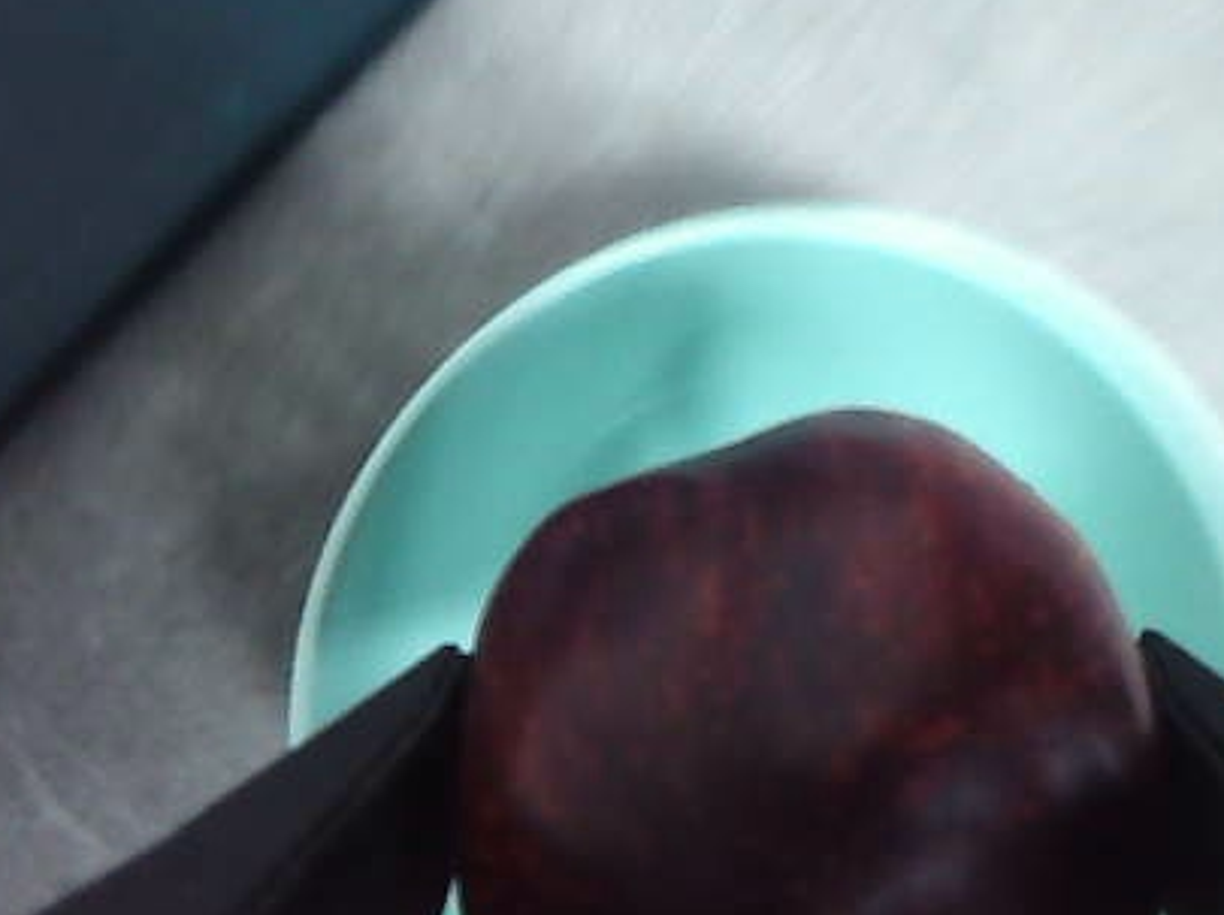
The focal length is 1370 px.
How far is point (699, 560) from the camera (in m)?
0.106
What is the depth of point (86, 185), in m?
0.216
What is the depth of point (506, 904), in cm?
9.9
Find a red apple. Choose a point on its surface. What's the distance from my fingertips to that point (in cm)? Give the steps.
Where the fingertips would meet: pixel (816, 678), depth ≈ 12.3 cm
Red apple: pixel (814, 771), depth ≈ 9.5 cm
Ahead = object depth - fingertip depth = 9.5 - 12.3 = -2.8 cm
Right of the fingertips ≈ 0.0 cm
Down from the fingertips ≈ 0.0 cm
Straight-line distance = √(ahead² + right² + down²) = √((-2.8)² + 0.0² + 0.0²) = 2.8 cm
